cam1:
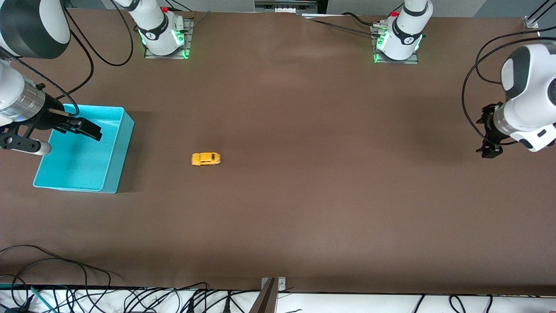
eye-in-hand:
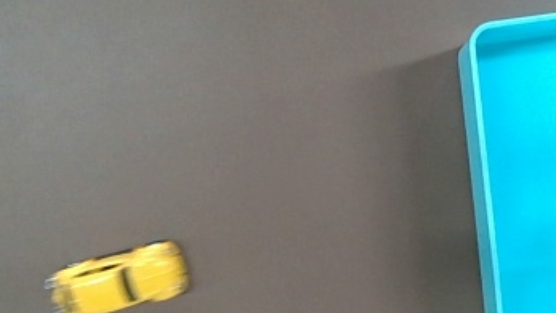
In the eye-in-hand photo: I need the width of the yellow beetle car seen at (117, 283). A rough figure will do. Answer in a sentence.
Width-wise, the yellow beetle car seen at (117, 283) comes in at 0.04 m.
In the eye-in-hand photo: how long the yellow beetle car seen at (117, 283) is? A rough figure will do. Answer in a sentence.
The span of the yellow beetle car seen at (117, 283) along its longest direction is 0.12 m.
